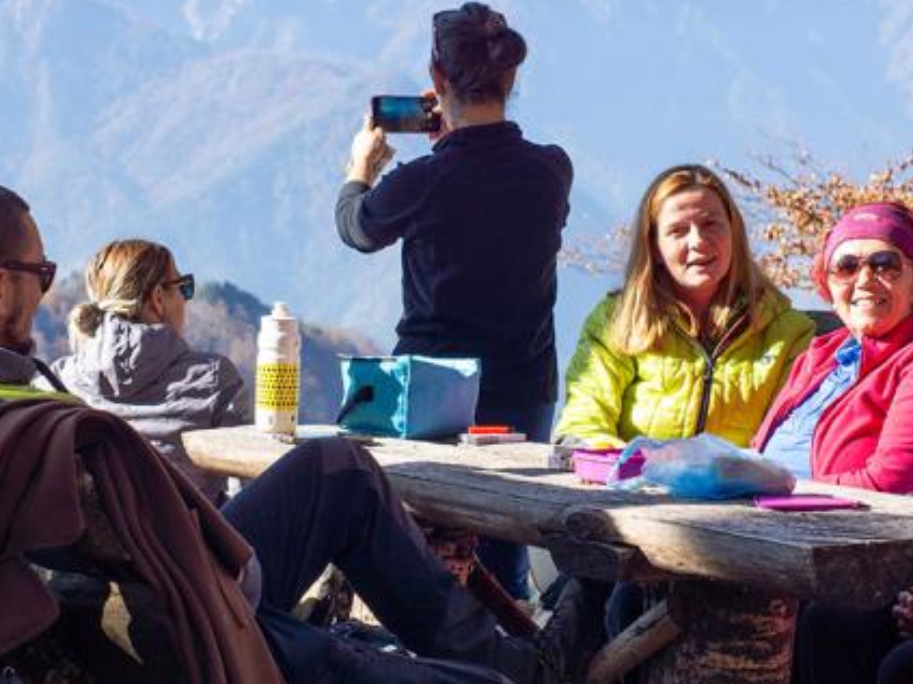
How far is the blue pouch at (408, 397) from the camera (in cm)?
486.3
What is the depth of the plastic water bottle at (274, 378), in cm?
466.0
